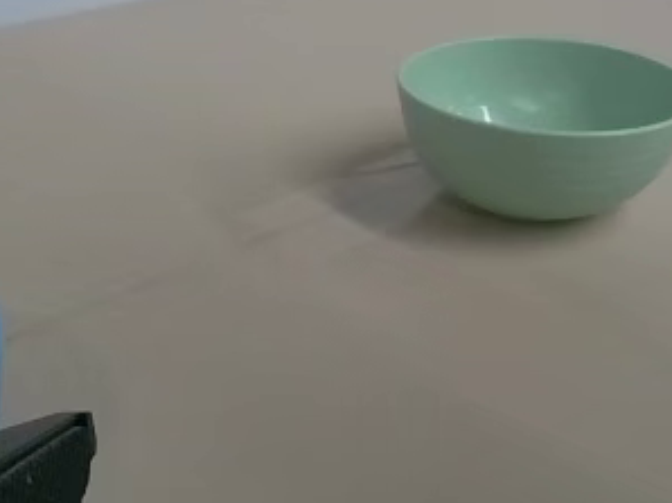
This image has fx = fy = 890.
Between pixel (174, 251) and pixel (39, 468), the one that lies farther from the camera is pixel (174, 251).
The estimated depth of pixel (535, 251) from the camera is 386 mm.
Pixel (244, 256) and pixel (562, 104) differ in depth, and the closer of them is pixel (244, 256).
